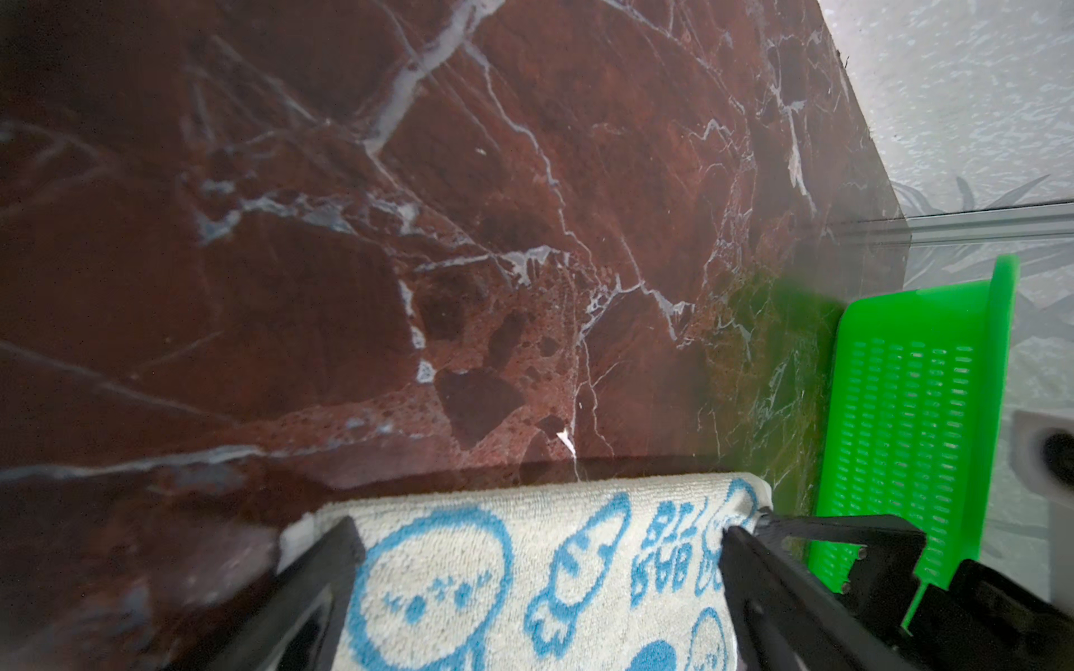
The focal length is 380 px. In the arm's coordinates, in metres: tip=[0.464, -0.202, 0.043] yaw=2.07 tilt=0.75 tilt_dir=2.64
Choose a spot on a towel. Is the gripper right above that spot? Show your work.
Towel: pixel (554, 576)
Where the gripper would land: (473, 502)
Gap right in the image: about 0.032 m
Gap up in the image: about -0.036 m
Image right, in the arm's axes = (cos(yaw), sin(yaw)) = (cos(2.07), sin(2.07)) = (-0.479, 0.878)
Image up, in the arm's axes = (-sin(yaw), cos(yaw)) = (-0.878, -0.479)
Move = gap right * image right + gap up * image up = 0.032 * (-0.479, 0.878) + (-0.036) * (-0.878, -0.479) = (0.016, 0.045) m
Target = tip + move = (0.464, -0.202) + (0.016, 0.045) = (0.480, -0.157) m
Distance to move = sqrt(0.016^2 + 0.045^2) = 0.048 m
Lined up (within 0.02 m)? 0.048 >= 0.02, so no
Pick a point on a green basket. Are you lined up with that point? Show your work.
Green basket: pixel (923, 345)
Where the gripper would land: (473, 502)
Gap right in the image: about 0.349 m
Gap up in the image: about 0.026 m
Image right, in the arm's axes = (cos(yaw), sin(yaw)) = (cos(2.07), sin(2.07)) = (-0.479, 0.878)
Image up, in the arm's axes = (-sin(yaw), cos(yaw)) = (-0.878, -0.479)
Move = gap right * image right + gap up * image up = 0.349 * (-0.479, 0.878) + 0.026 * (-0.878, -0.479) = (-0.190, 0.294) m
Target = tip + move = (0.464, -0.202) + (-0.190, 0.294) = (0.274, 0.092) m
Distance to move = sqrt((-0.190)^2 + 0.294^2) = 0.350 m
Lined up (within 0.02 m)? 0.350 >= 0.02, so no
